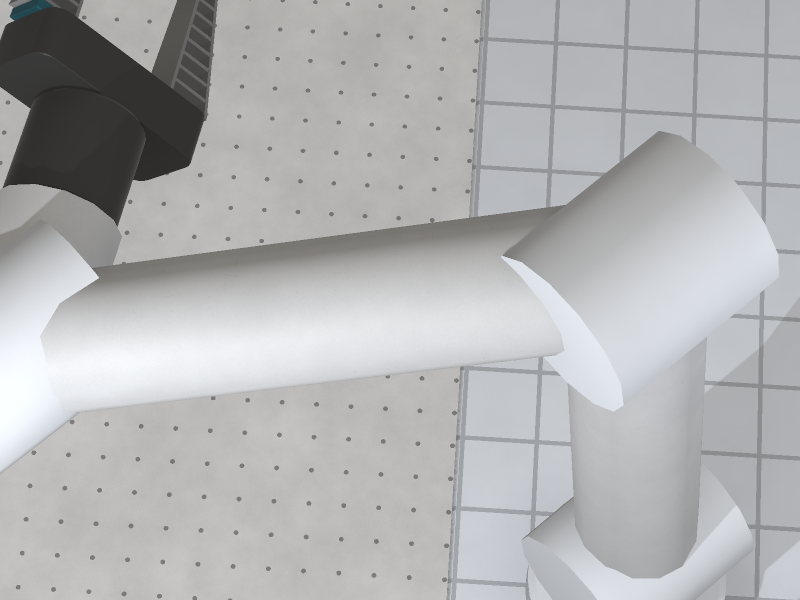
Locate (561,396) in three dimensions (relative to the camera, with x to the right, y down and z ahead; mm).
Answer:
(94, 56, 1645)

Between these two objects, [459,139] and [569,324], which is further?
[459,139]

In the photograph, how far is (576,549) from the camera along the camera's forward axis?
4.828 feet

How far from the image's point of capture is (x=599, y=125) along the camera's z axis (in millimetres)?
1709

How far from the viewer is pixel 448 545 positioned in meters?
2.26

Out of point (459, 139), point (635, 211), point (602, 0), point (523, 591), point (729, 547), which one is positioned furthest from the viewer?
point (459, 139)

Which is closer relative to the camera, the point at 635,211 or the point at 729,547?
the point at 635,211

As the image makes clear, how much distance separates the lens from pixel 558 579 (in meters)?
1.50

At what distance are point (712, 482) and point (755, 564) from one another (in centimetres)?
14.2

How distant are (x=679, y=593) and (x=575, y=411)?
0.639ft

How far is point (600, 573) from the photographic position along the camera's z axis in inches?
57.70

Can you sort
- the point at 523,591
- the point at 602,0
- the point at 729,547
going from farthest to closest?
the point at 602,0 > the point at 523,591 > the point at 729,547

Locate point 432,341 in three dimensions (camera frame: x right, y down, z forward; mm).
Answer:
(14, 18, 1227)

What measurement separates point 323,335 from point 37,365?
0.13 metres

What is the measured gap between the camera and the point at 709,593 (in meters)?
1.57

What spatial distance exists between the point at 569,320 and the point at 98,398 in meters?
0.22

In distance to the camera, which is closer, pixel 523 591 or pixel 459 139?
pixel 523 591

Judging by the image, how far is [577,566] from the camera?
1.47 m

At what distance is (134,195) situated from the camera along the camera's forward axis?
2.37 m

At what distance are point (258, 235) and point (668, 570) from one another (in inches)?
37.04

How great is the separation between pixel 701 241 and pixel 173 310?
9.25 inches

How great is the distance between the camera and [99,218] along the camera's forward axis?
4.300ft

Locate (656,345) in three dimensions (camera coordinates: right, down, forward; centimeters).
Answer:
(10.8, 1.9, 119.6)
